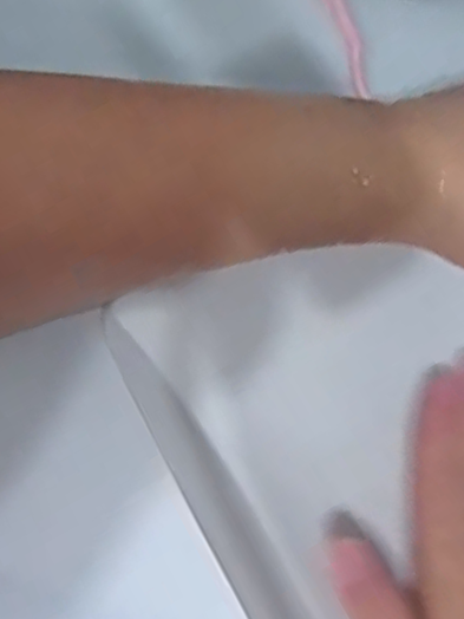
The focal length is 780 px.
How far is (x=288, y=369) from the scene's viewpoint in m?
0.363

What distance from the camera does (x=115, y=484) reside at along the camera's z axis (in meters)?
0.278

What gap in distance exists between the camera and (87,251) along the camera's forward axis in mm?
247

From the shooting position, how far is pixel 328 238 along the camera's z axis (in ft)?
0.892

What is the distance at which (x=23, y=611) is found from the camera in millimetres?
262

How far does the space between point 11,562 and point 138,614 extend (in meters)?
0.046

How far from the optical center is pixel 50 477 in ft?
0.899

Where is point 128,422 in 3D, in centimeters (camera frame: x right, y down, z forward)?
(-3.8, 4.0, 28.4)

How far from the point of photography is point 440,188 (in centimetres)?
26.2

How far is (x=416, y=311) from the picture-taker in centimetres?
40.0

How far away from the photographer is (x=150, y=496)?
279 mm

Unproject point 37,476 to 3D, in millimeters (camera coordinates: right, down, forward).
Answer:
(-69, 58, 273)

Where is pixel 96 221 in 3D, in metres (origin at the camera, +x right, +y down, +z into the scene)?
(-0.044, -0.029, 0.245)

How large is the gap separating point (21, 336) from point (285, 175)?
11.5 cm

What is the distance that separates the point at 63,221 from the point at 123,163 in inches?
1.05
